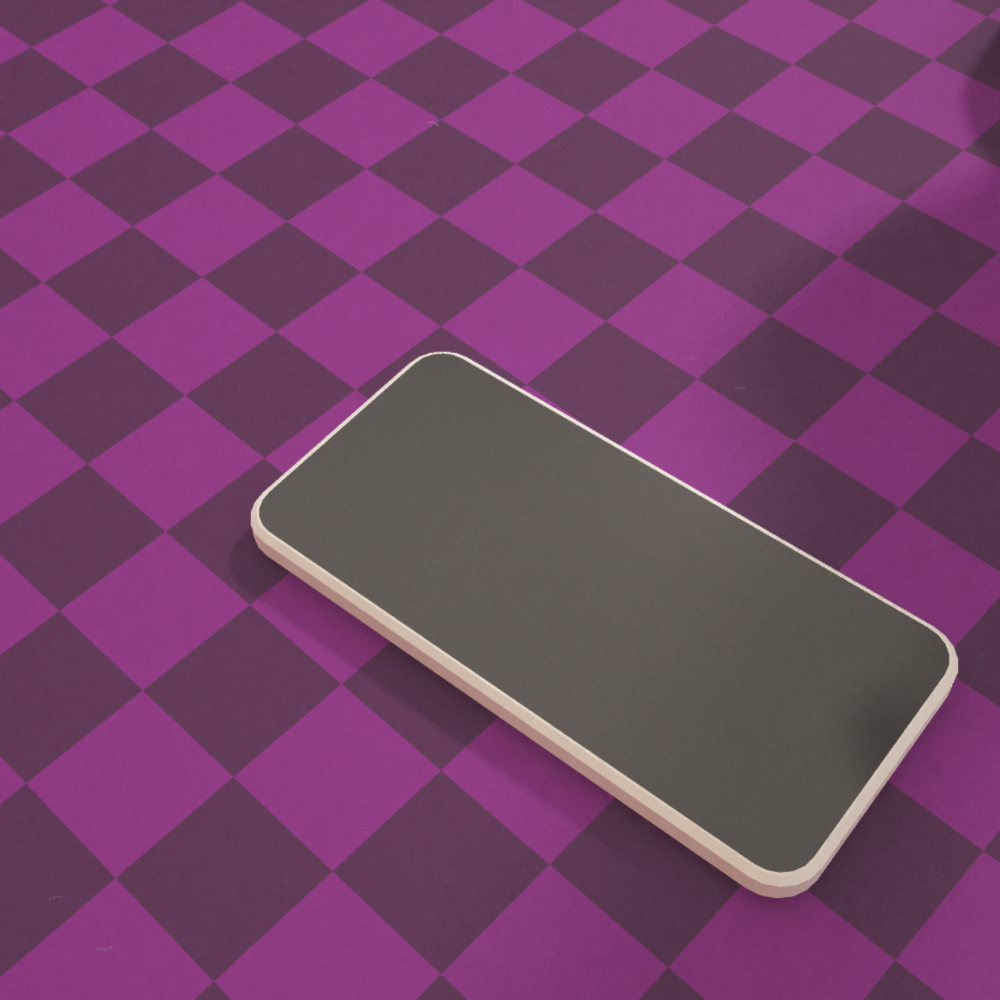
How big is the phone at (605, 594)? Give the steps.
True size ≈ 14.1 cm
Edges: (349, 417), (882, 787)
Apparent size = √((882 − 349)² + (787 − 417)²) = 649 px
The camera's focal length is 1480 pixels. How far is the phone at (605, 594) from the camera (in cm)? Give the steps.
Depth = focal length × true size ÷ apparent size = 1480 × 14.1 ÷ 649 = 32.2 cm
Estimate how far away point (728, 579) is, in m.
0.31
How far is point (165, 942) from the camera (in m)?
0.27
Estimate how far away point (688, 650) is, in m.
0.30
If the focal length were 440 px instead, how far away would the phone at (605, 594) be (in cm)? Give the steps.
Depth = focal length × true size ÷ apparent size = 440 × 14.1 ÷ 649 = 9.6 cm
